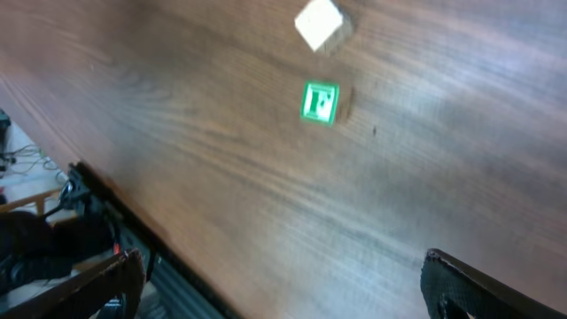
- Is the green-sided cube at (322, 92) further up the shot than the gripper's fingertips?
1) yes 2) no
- 1
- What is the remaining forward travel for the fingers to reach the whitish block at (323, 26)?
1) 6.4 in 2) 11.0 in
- 1
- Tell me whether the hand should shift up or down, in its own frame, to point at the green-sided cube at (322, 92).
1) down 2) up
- 2
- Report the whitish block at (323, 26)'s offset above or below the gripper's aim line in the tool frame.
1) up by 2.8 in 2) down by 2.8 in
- 1
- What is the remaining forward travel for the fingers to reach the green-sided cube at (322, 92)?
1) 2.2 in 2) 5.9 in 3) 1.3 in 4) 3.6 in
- 2
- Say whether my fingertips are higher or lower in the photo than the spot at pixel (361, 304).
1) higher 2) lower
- 1
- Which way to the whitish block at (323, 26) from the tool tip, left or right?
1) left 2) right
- 2
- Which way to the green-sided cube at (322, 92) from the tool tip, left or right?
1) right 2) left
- 1
